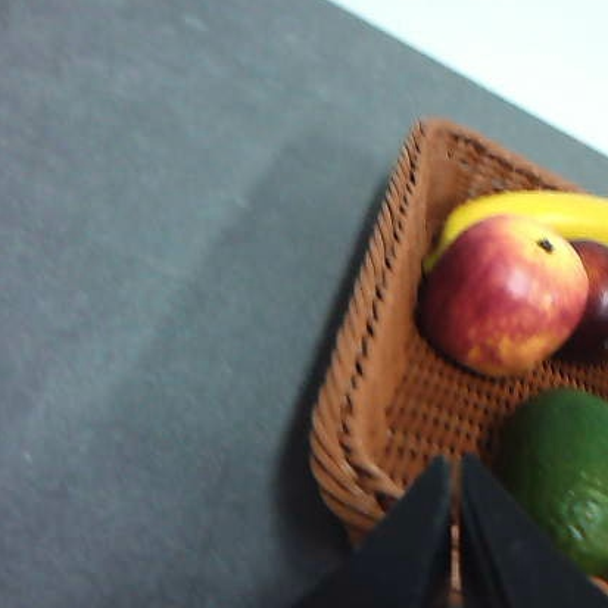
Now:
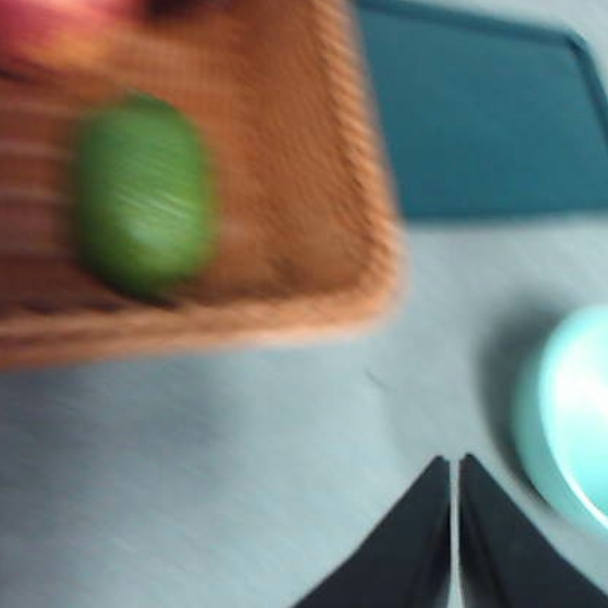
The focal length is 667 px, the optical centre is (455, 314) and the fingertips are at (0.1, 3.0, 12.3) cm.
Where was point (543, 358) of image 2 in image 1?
out of view
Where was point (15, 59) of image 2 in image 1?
[487, 353]
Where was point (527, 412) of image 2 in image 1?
out of view
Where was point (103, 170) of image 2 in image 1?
[550, 438]
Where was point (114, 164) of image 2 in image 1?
[559, 432]
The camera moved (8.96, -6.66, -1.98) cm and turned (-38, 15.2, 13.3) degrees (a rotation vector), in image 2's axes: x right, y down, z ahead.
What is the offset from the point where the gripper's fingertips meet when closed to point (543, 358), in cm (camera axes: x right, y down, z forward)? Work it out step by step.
Same point in image 1: out of view, so can't triangulate
Depth ≈ 34.5 cm
Right of the camera = (x − centre x) × depth ÷ focal length = (543 − 455) × 34.5 ÷ 667 = 4.6 cm
Down from the camera = (y − centre y) × depth ÷ focal length = (358 − 314) × 34.5 ÷ 667 = 2.3 cm
From the fingertips = (right, down, depth) − fingertips = (4.6, 2.3, 34.5) − (0.1, 3.0, 12.3) = (4.5, -0.7, 22.2) cm
Would closing now pinch that exact spot? no
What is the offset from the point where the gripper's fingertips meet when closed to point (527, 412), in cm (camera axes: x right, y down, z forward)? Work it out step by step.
Same point in image 1: out of view, so can't triangulate
Depth ≈ 34.0 cm
Right of the camera = (x − centre x) × depth ÷ focal length = (527 − 455) × 34.0 ÷ 667 = 3.7 cm
Down from the camera = (y − centre y) × depth ÷ focal length = (412 − 314) × 34.0 ÷ 667 = 5.0 cm
From the fingertips = (right, down, depth) − fingertips = (3.7, 5.0, 34.0) − (0.1, 3.0, 12.3) = (3.6, 2.0, 21.7) cm
Would closing now pinch that exact spot? no
